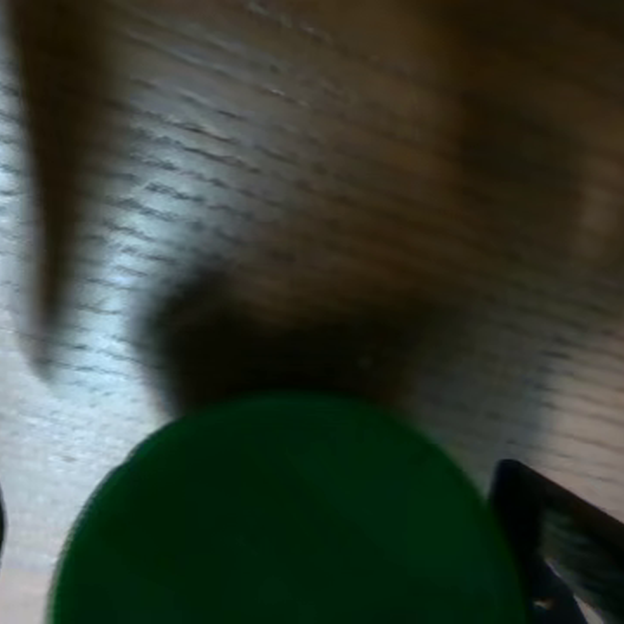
- shift to point the fingers at the green lid at pixel (285,512) (centimeters; count right and down as positive): [+0.7, -1.3]
